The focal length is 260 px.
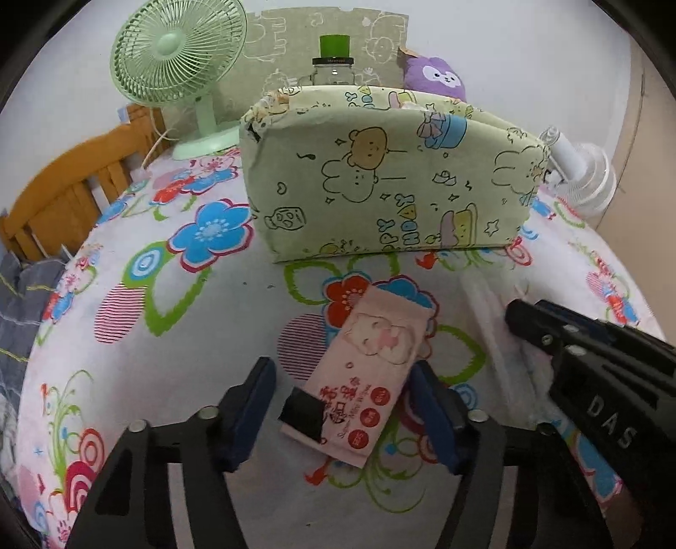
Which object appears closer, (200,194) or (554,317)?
(554,317)

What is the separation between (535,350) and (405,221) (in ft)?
0.387

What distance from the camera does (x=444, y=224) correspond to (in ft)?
0.519

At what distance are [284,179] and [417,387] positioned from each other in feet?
0.382

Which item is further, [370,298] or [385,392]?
[370,298]

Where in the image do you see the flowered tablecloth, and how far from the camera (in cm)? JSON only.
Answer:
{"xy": [178, 338], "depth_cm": 13.4}

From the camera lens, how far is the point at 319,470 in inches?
3.71

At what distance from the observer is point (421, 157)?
0.119 metres

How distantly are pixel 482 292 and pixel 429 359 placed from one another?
6.7 centimetres

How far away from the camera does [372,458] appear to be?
98 millimetres

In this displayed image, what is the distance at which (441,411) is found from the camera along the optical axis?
3.05 inches

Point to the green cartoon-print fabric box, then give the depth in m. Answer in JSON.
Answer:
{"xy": [380, 178], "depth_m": 0.128}

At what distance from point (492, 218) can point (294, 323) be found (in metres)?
0.153

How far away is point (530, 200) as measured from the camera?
14.7 centimetres

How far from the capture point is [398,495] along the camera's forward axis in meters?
0.086

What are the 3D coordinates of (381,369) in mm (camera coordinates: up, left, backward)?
(-35, -19, -118)

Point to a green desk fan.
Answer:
[178, 55]

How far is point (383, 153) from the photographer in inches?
4.57

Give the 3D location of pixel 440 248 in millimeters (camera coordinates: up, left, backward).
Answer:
(35, -75, -183)

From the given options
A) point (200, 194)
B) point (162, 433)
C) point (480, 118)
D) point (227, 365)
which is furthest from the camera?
point (200, 194)
